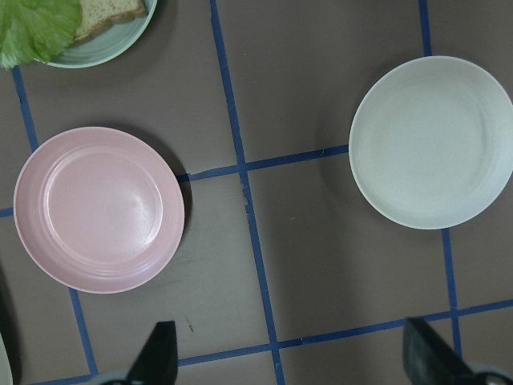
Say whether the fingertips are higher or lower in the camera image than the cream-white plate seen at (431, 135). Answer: lower
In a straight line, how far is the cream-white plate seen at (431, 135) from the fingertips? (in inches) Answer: 14.9 in
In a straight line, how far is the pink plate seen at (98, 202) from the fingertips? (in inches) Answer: 14.7 in
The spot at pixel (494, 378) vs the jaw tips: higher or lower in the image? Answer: lower
